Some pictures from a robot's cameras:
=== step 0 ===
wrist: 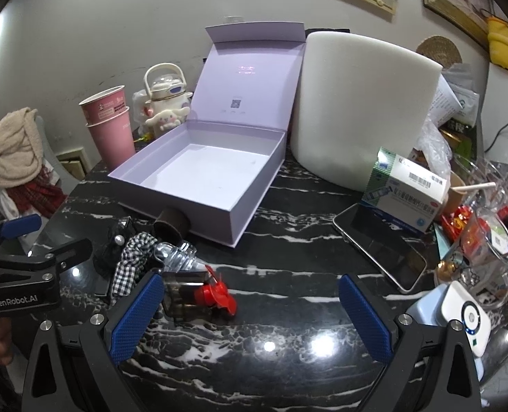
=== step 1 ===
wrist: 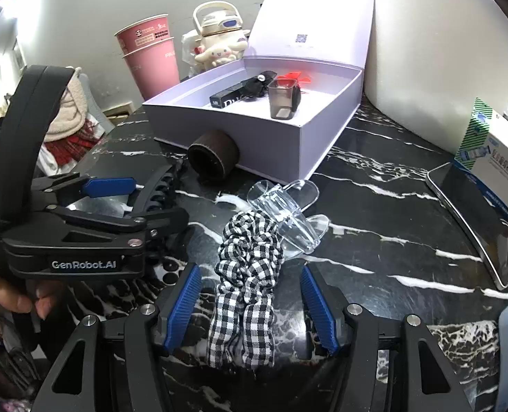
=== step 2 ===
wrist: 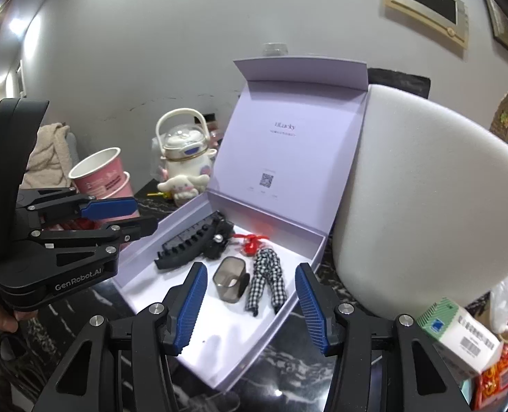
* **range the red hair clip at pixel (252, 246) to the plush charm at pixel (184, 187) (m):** 0.150
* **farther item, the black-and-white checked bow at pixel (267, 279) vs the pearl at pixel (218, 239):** pearl
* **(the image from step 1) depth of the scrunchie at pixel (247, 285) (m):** 0.098
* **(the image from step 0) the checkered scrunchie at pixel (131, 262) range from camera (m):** 0.181
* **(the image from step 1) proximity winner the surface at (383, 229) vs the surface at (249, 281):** surface at (249, 281)
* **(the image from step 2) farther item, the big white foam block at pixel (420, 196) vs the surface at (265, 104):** surface at (265, 104)
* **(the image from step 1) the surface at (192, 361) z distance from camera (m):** 0.096
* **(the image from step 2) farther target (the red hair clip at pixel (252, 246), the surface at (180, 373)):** red hair clip at pixel (252, 246)
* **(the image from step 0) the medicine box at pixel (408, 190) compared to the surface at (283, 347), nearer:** surface at (283, 347)
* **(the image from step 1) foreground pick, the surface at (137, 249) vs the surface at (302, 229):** surface at (137, 249)
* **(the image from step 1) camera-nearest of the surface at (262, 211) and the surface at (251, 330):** surface at (251, 330)
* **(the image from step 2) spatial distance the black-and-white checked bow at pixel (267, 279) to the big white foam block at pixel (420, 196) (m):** 0.203
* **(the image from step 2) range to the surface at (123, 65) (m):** 0.524
